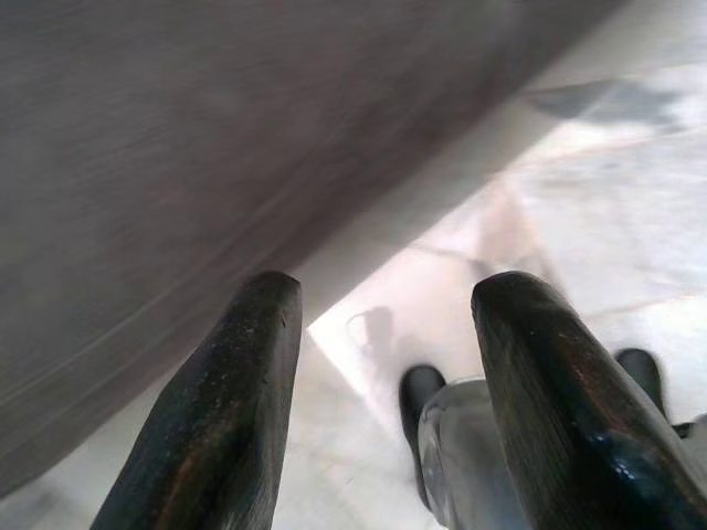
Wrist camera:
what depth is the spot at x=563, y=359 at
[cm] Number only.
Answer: 6.5
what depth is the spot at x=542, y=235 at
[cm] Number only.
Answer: 66.1
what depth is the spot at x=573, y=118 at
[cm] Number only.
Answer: 69.3
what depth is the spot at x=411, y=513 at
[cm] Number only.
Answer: 62.1
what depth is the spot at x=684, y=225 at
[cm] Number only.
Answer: 64.6
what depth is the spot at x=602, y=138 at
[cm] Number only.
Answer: 68.2
